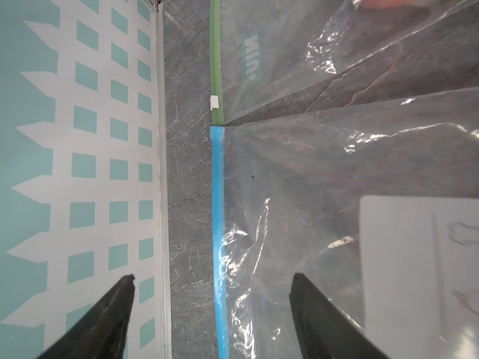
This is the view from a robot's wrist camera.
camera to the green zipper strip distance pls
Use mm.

257 millimeters or so.

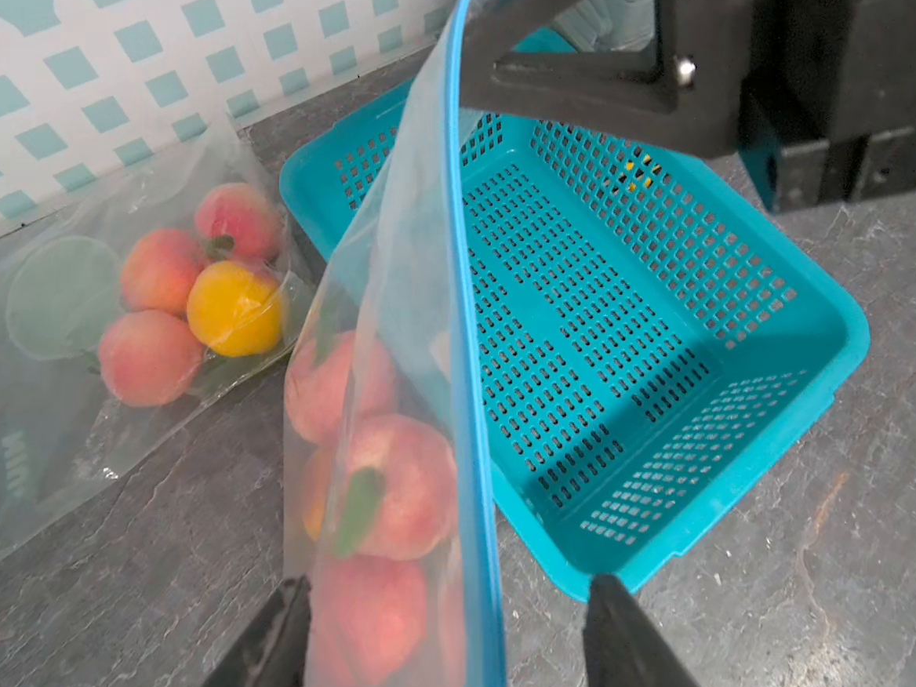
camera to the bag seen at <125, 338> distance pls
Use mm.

389 millimeters or so.

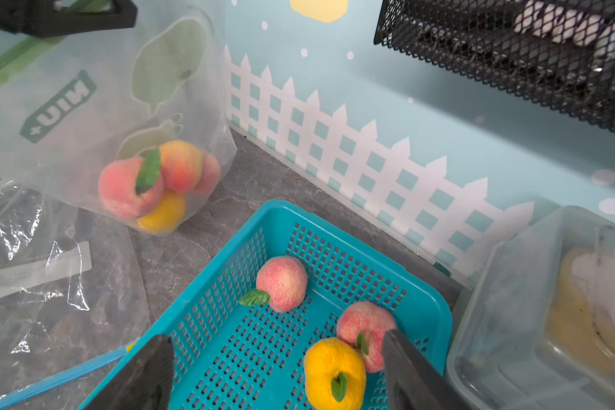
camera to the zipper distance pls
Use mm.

186 millimeters or so.

